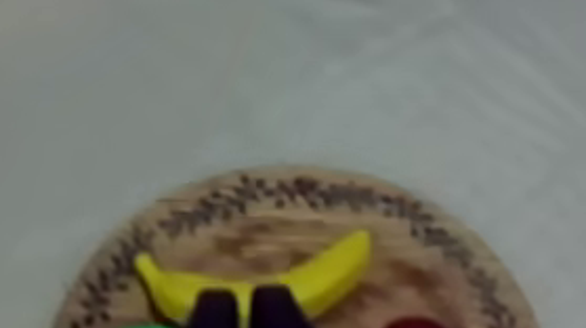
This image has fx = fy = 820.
If you measured straight from the spot at (208,154) to the spot at (5,116) with a ruler, what would you get in m? Reply in plain English. Answer: The distance separating the spot at (208,154) and the spot at (5,116) is roughly 0.164 metres.
If you measured straight from the spot at (87,194) to the spot at (72,76) with a ruler, what would you get in m? Reply in plain English. Answer: The distance separating the spot at (87,194) and the spot at (72,76) is roughly 0.115 metres.
If you measured straight from the spot at (181,207) to the spot at (425,17) with a ruler, what would you get in m? Reply in plain English. Answer: The distance separating the spot at (181,207) and the spot at (425,17) is roughly 0.298 metres.
Checking: how far is the spot at (181,207) from my camera right now in m? Reply in plain English. Answer: The depth of the spot at (181,207) is 0.564 metres.
Along the viewing direction, how far away is the spot at (87,194) in m? Reply in plain English. Answer: Looking through the camera, the spot at (87,194) is about 0.574 metres away.
What's the camera depth reading for the spot at (425,17) in m? Reply in plain English. Answer: The camera is separated from the spot at (425,17) by 0.719 metres.
What is the distance between the camera and the spot at (5,116) in m? Reply in plain English. Answer: The spot at (5,116) has a depth from the camera of 0.607 metres.
Range to the spot at (208,154) in m? Reply in plain English. Answer: The distance between the lens and the spot at (208,154) is 0.605 metres.
